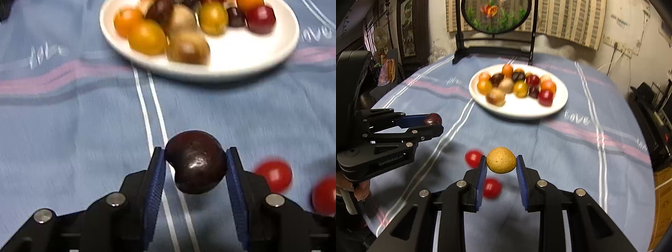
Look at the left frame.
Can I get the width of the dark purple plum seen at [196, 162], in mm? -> 26
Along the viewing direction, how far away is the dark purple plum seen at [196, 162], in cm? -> 10.9
